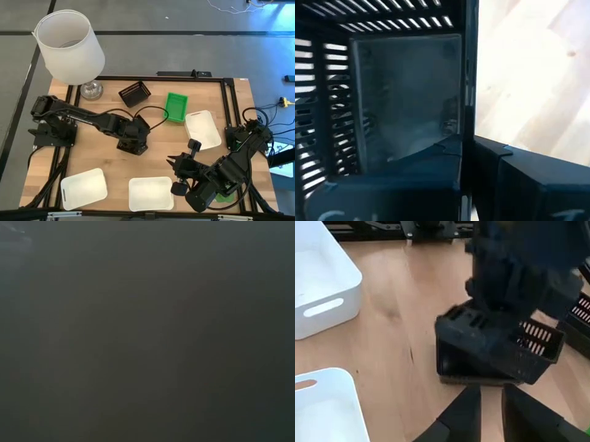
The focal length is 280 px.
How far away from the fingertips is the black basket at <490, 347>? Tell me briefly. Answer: The black basket at <490, 347> lies roughly 0.168 meters from the fingertips.
